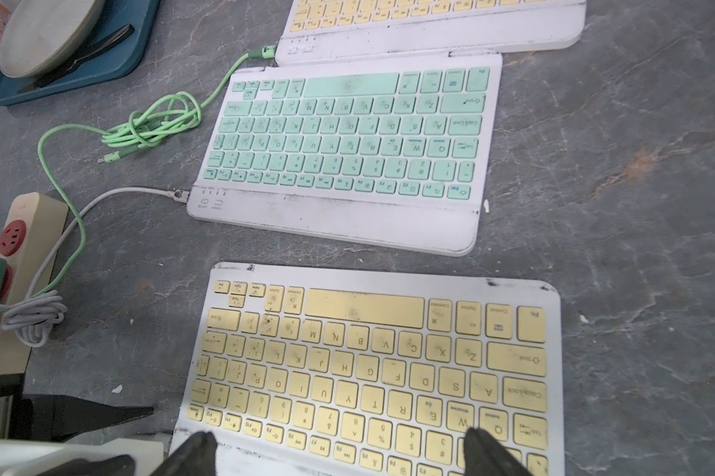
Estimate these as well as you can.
Along the gripper's pointing direction, the power strip lies ahead of the fingertips by 242 mm.
To reach the power strip, the hand has to go left.
